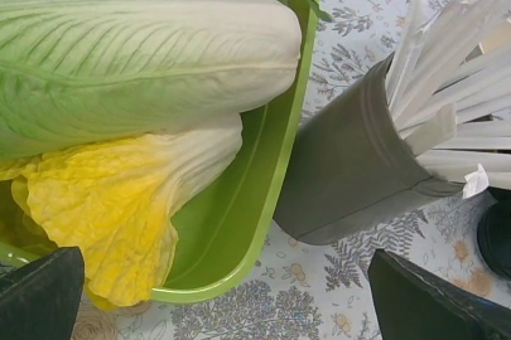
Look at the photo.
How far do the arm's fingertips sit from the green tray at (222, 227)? 21.8 cm.
